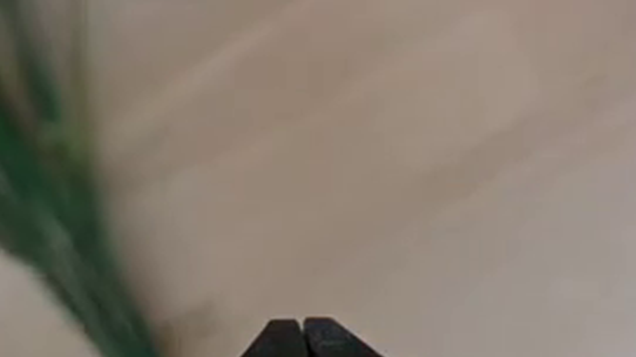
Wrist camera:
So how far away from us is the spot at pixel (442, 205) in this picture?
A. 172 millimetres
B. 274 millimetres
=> A
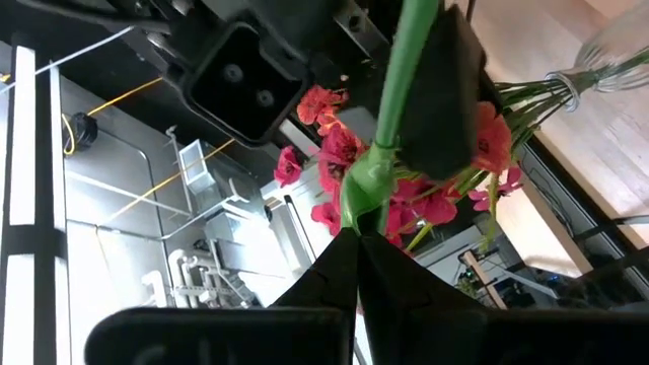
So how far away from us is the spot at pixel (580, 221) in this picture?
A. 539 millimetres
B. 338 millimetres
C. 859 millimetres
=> A
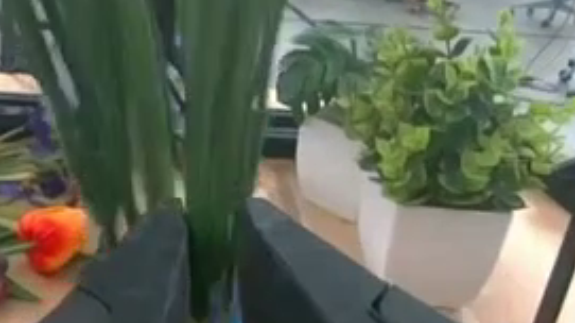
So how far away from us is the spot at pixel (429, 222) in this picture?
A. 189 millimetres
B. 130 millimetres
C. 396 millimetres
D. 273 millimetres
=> C
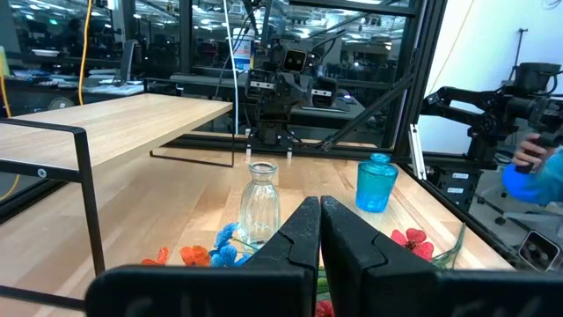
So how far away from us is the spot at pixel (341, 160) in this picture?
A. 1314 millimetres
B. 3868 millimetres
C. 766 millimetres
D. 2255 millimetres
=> C
